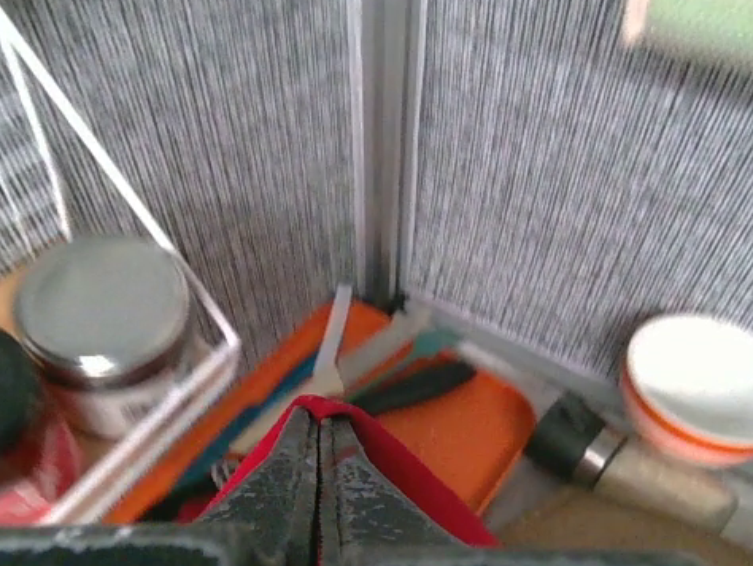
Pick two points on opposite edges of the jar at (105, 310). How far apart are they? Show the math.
Real span ~ 7.1 cm
Opposite edges: (66, 245), (159, 399)
Span in pixels = sqrt((159 - 66)**2 + (399 - 245)**2) = 180 px
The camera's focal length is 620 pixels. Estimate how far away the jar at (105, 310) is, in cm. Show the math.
Depth = focal length * real span / span in pixels = 620 * 7.1 / 180 = 24.5 cm
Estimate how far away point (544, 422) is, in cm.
44.6
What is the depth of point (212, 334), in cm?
28.2
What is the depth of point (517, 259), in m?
0.545
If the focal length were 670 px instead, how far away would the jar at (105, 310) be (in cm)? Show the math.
Depth = focal length * real span / span in pixels = 670 * 7.1 / 180 = 26.4 cm
